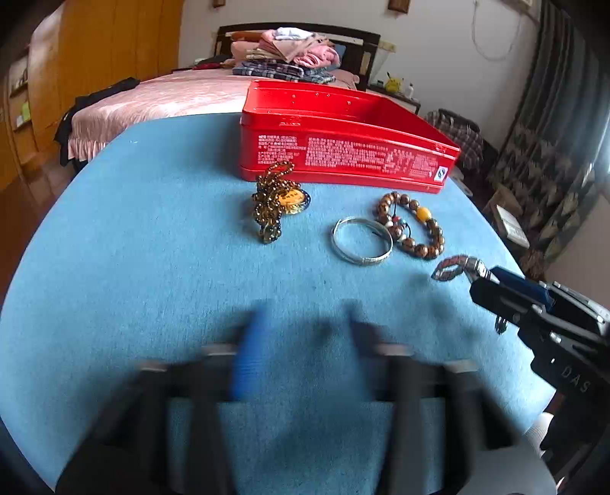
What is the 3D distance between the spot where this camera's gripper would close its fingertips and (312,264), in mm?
36

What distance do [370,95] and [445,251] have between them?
0.324 meters

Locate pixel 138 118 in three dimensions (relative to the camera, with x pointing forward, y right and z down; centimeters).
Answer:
(53.5, -55.4, -43.3)

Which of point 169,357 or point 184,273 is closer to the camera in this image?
point 169,357

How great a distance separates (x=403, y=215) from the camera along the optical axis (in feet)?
0.695

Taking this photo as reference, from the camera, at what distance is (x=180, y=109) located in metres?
0.521

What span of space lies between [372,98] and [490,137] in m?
2.314

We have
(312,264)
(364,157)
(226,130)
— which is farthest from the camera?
(226,130)

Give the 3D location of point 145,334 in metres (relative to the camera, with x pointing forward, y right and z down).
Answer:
(0.103, -0.091, 0.048)

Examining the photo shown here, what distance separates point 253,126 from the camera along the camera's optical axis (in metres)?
0.171

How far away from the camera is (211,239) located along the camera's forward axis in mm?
158

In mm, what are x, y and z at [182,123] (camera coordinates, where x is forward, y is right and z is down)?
(319, -214, -217)

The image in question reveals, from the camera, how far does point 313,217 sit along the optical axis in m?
0.190

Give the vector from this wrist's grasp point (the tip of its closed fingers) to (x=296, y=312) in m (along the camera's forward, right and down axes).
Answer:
(0.001, -0.006, 0.001)

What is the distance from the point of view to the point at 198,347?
10.7 centimetres

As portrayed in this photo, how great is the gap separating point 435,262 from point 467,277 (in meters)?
0.049

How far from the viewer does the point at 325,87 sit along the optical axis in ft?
1.084

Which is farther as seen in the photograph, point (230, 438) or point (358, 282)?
point (358, 282)

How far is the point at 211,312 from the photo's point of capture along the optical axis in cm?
12.2

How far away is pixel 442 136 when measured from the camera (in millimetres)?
242

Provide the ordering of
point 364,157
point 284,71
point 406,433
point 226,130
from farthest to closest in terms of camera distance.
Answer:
1. point 284,71
2. point 226,130
3. point 364,157
4. point 406,433

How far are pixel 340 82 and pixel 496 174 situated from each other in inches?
63.20

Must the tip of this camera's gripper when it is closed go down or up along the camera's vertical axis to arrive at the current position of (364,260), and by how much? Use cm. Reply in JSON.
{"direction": "up", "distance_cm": 2.8}

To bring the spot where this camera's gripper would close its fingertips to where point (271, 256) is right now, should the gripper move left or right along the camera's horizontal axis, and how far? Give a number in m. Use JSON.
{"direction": "left", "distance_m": 0.023}

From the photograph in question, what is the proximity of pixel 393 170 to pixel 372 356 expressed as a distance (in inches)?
8.05

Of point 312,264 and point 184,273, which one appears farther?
point 312,264

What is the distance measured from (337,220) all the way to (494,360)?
173 millimetres
